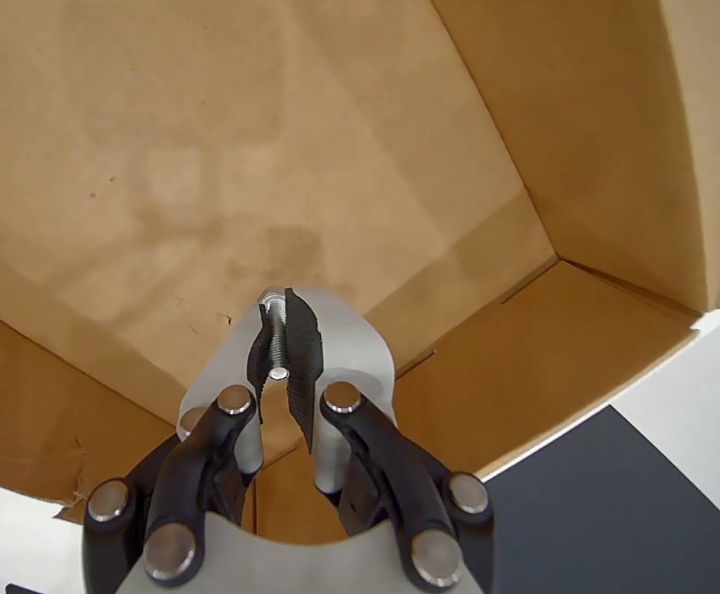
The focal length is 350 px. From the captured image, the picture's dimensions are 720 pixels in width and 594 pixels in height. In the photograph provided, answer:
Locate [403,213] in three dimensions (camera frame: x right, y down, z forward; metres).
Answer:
(0.016, -0.034, 0.150)

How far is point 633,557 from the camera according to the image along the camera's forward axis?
607mm

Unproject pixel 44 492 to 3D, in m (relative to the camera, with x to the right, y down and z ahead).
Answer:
(-0.107, 0.067, 0.100)

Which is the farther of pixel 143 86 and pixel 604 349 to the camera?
pixel 604 349

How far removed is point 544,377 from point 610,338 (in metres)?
0.028

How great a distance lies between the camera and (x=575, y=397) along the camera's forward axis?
0.449 feet

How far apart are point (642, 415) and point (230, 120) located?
3.734ft

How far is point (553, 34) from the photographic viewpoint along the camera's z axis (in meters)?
0.097

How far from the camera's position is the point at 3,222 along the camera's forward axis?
0.364 ft

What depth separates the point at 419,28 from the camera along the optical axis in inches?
4.78

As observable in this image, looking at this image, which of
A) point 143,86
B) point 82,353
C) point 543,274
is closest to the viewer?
point 143,86

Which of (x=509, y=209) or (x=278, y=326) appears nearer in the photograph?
(x=278, y=326)

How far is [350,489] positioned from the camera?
0.084 metres

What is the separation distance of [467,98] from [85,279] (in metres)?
0.163

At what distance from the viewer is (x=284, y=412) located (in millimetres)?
183

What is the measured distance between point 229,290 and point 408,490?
0.360ft

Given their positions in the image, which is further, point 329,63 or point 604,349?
point 604,349

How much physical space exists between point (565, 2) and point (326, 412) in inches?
4.49

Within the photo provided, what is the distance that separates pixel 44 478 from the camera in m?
0.103

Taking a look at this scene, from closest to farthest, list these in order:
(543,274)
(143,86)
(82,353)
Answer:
(143,86) < (82,353) < (543,274)

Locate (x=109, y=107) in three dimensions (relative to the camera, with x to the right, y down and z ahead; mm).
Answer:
(-83, -63, 106)

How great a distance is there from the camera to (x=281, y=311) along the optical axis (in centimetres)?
12.4

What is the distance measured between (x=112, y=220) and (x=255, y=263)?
0.182 feet
